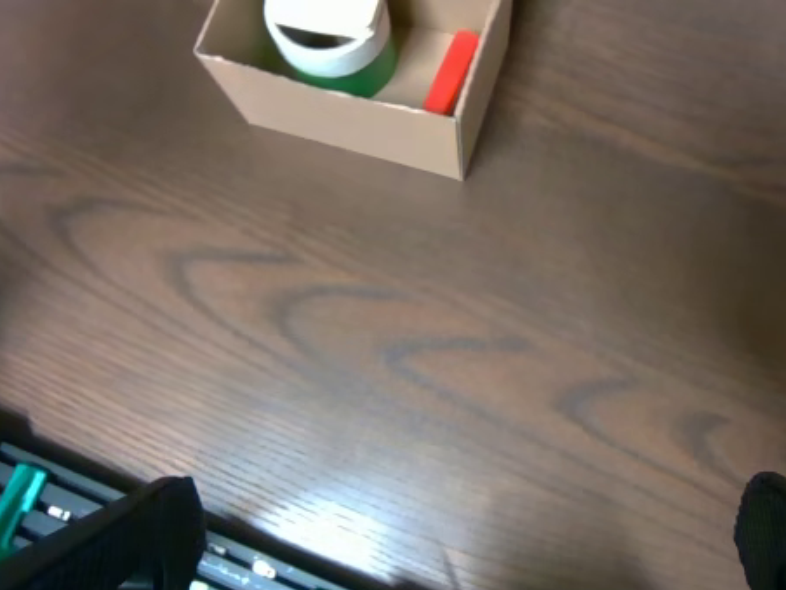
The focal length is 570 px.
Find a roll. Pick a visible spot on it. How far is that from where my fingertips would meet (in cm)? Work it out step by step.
Where the fingertips would meet: at (465, 518), depth ≈ 9.5 cm
Roll: at (338, 63), depth ≈ 41.3 cm
Forward = object depth - fingertip depth = 41.3 - 9.5 = 31.8 cm
Right of the fingertips ≈ -9.4 cm
Down from the fingertips ≈ -21.6 cm
Straight-line distance = √(forward² + right² + down²) = √(31.8² + (-9.4)² + (-21.6)²) = 39.6 cm
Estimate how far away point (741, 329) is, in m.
0.436
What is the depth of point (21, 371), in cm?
44.1
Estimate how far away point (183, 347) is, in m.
0.442
